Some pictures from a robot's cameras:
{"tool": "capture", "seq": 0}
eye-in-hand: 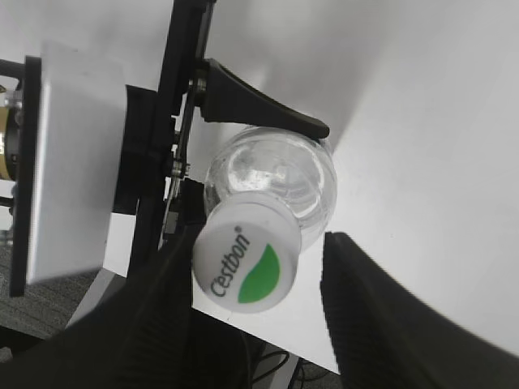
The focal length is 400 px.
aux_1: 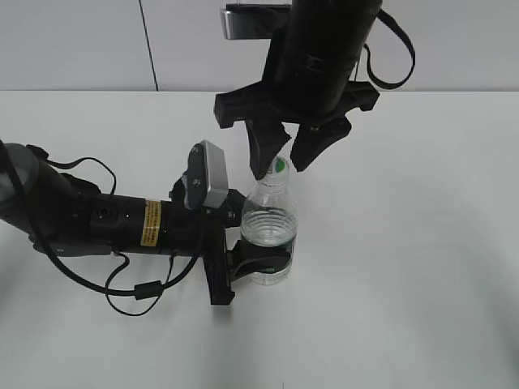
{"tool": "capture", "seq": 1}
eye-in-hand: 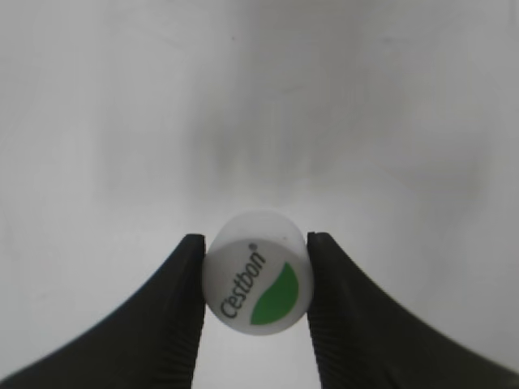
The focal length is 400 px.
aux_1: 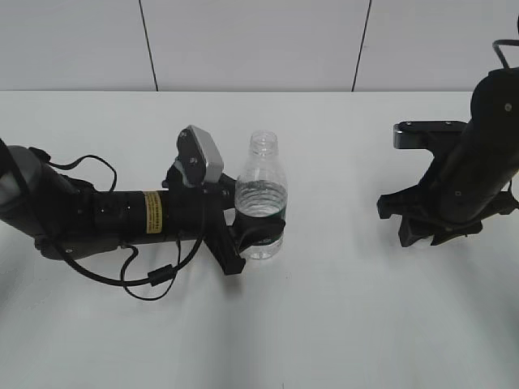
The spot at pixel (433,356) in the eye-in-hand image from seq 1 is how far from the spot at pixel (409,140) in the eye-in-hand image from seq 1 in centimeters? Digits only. 9.5
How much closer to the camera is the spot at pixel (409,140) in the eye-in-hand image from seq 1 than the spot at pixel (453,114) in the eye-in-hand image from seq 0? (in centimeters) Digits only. 11.3
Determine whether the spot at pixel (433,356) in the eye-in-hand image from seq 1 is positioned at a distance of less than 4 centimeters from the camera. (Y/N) N
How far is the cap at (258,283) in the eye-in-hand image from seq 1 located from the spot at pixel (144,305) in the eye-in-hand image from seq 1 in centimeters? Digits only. 3.0
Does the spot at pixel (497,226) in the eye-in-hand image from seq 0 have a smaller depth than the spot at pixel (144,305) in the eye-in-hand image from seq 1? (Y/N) N
